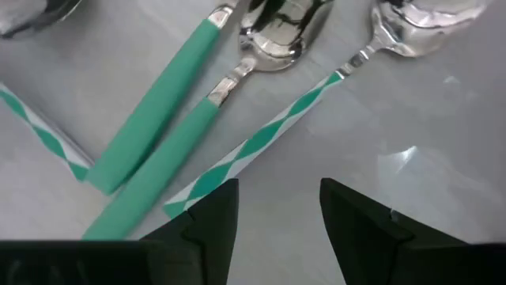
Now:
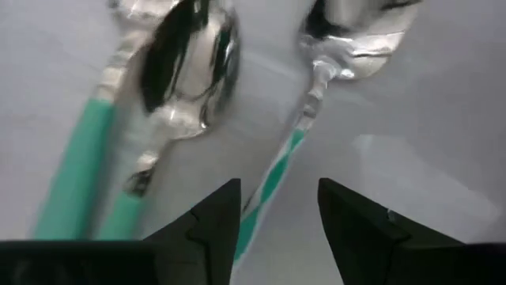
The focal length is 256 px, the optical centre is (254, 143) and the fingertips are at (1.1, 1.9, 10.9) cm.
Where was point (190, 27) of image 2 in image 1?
out of view
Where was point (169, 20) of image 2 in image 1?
out of view
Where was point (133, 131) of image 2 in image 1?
[225, 55]
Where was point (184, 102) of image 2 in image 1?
[277, 36]
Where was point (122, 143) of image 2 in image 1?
[213, 63]
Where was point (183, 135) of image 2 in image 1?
[263, 67]
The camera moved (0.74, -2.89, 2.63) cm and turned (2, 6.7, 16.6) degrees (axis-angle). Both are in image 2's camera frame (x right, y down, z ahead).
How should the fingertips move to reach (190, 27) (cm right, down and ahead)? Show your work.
Same point in image 1: out of view, so can't triangulate
Estimated depth ≈ 10.1 cm
Right of the camera = (x - centre x) × depth / focal length = (190 - 254) × 10.1 / 256 = -2.5 cm
Down from the camera = (y - centre y) × depth / focal length = (27 - 143) × 10.1 / 256 = -4.6 cm
Offset = (right, down, depth) - fingertips = (-2.5, -4.6, 10.1) - (1.1, 1.9, 10.9) = (-3.6, -6.5, -0.8) cm
Would closing now pinch that exact spot? no
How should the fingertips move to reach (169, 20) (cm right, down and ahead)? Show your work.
Same point in image 1: out of view, so can't triangulate
Estimated depth ≈ 10.0 cm
Right of the camera = (x - centre x) × depth / focal length = (169 - 254) × 10.0 / 256 = -3.3 cm
Down from the camera = (y - centre y) × depth / focal length = (20 - 143) × 10.0 / 256 = -4.8 cm
Offset = (right, down, depth) - fingertips = (-3.3, -4.8, 10.0) - (1.1, 1.9, 10.9) = (-4.4, -6.7, -0.9) cm
Would closing now pinch that exact spot? no
